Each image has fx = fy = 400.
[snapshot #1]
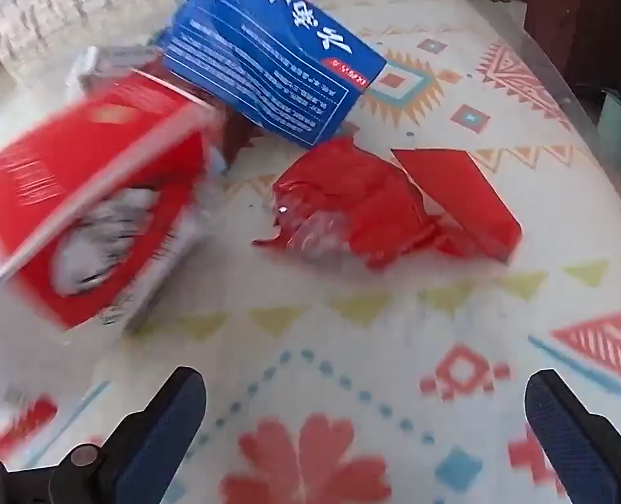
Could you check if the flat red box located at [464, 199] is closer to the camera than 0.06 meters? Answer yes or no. no
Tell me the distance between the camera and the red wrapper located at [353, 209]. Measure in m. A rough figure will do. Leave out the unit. 0.14
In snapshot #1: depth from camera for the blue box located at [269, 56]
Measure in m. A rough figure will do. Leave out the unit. 0.16
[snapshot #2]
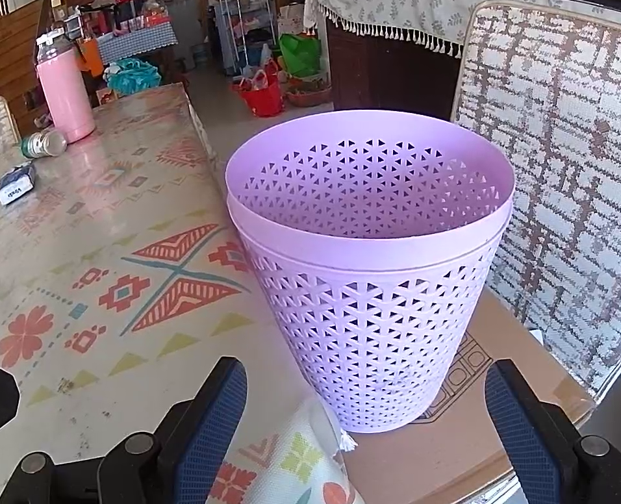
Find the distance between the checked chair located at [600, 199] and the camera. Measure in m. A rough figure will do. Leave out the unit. 0.36
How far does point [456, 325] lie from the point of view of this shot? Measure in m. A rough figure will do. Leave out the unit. 0.27
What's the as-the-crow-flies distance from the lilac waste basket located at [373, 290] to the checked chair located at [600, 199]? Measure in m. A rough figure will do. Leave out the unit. 0.34
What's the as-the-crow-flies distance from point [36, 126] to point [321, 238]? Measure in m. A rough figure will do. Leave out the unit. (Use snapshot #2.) 3.46
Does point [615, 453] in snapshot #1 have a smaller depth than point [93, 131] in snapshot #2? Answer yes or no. yes
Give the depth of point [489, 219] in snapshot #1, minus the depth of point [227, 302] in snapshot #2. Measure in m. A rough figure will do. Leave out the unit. -0.08
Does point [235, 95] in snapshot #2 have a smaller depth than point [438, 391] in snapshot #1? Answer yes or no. no
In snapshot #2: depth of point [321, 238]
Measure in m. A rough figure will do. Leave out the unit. 0.20
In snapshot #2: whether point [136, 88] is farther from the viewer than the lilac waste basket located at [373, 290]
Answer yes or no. yes
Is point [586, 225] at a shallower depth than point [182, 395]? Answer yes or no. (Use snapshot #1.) no
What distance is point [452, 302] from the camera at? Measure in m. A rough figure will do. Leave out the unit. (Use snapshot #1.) 0.13
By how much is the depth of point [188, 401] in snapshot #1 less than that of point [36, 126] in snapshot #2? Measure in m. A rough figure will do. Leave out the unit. 2.50
